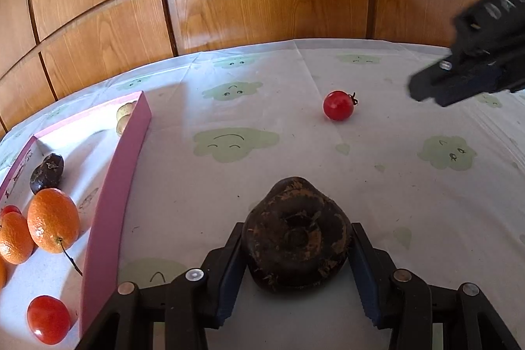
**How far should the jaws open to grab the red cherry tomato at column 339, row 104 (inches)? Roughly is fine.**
Approx. 1 in.

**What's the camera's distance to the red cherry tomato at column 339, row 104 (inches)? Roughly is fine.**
Approx. 7 in.

